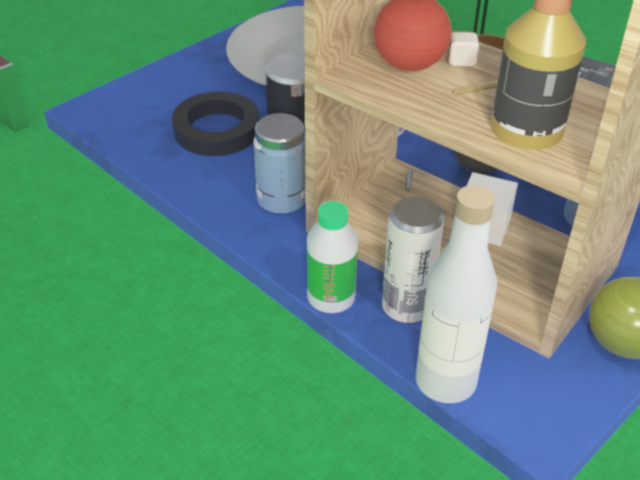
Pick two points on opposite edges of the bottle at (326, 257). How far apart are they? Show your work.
True span ≈ 5.0 cm
Edge pixels: (307, 257), (356, 257)
Span in pixels = 356 − 307 = 49 px
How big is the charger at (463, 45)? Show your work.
True span ≈ 3.2 cm
Edge pixels: (462, 65), (464, 33)
Span in pixels = √((464 − 462)² + (65 − 33)²) = 32 px
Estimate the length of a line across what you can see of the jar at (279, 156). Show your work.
True span ≈ 11.7 cm
Edge pixels: (278, 113), (281, 213)
Span in pixels = √((281 − 278)² + (213 − 113)²) = 100 px
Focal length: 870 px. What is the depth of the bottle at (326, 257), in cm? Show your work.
Depth = focal length × true span ÷ span in pixels = 870 × 5.0 ÷ 49 = 88.8 cm
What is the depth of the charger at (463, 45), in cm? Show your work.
Depth = focal length × true span ÷ span in pixels = 870 × 3.2 ÷ 32 = 87.0 cm
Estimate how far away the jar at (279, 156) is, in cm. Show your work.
Depth = focal length × true span ÷ span in pixels = 870 × 11.7 ÷ 100 = 101.8 cm
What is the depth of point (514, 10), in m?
3.34
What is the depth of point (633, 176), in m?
0.83
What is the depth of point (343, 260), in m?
0.87
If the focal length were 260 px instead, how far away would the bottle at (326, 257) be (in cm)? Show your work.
Depth = focal length × true span ÷ span in pixels = 260 × 5.0 ÷ 49 = 26.5 cm
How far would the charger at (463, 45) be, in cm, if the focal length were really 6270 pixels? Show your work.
Depth = focal length × true span ÷ span in pixels = 6270 × 3.2 ÷ 32 = 627.0 cm
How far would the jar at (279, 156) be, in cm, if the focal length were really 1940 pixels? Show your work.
Depth = focal length × true span ÷ span in pixels = 1940 × 11.7 ÷ 100 = 227.0 cm
